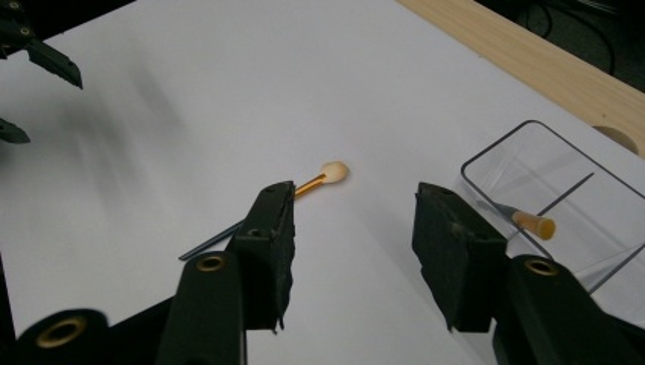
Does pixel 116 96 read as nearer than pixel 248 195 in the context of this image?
No

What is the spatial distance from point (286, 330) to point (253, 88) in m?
0.257

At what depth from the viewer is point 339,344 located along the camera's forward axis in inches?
9.28

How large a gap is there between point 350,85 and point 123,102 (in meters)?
0.267

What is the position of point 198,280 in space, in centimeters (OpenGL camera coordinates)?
(-2.4, -1.9, -6.3)

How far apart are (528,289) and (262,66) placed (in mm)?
383

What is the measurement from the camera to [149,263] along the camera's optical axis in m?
0.284

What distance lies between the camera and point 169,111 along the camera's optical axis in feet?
1.222

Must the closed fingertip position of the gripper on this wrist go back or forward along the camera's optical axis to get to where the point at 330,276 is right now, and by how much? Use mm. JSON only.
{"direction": "forward", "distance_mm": 148}

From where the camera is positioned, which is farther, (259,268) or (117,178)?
(117,178)

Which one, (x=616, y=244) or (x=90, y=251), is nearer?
(x=616, y=244)

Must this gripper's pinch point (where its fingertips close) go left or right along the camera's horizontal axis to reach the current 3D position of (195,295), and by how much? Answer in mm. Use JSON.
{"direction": "left", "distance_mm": 31}

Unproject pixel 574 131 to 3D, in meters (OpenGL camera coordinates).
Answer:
(0.231, 0.047, -0.301)

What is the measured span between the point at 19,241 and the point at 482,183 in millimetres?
407

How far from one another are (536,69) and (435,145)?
0.576ft

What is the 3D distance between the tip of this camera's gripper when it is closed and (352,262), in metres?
0.162

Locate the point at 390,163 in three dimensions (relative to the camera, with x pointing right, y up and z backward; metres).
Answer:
(0.063, 0.017, -0.305)

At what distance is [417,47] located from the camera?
0.377m

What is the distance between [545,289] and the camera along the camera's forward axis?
0.060m

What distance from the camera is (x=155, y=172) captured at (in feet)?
1.089

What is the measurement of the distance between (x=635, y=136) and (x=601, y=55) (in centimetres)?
121.1

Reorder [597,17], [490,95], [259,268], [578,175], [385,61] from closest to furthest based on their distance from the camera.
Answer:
[259,268] → [578,175] → [490,95] → [385,61] → [597,17]

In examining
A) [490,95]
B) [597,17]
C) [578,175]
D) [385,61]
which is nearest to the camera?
[578,175]

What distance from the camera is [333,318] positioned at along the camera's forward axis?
0.244 metres

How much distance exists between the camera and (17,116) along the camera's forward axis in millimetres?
398

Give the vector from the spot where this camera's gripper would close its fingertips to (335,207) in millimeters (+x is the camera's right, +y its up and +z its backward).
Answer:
(3, -16, -177)

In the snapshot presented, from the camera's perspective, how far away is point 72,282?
28.4 cm
